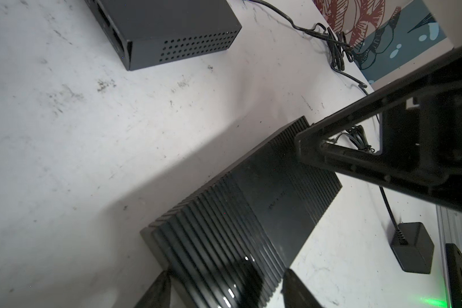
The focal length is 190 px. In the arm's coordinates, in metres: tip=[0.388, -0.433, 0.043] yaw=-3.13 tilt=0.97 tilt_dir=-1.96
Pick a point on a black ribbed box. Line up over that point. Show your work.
Black ribbed box: at (250, 214)
Spot straight below the gripper: (224, 279)
Gap right in the picture ~ 0.013 m
Gap up in the picture ~ 0.030 m
Picture right, in the arm's axes = (cos(yaw), sin(yaw)) = (cos(-3.13), sin(-3.13)) = (-1.000, -0.012)
Picture up, in the arm's axes = (-sin(yaw), cos(yaw)) = (0.012, -1.000)
Move = gap right * picture right + gap up * picture up = 0.013 * (-1.000, -0.012) + 0.030 * (0.012, -1.000) = (-0.013, -0.030) m
New position = tip + move = (0.388, -0.433) + (-0.013, -0.030) = (0.375, -0.463) m
Distance to move = sqrt((-0.013)**2 + (-0.030)**2) = 0.033 m
Lined up to begin with (within 0.02 m)? 0.033 >= 0.02, so no
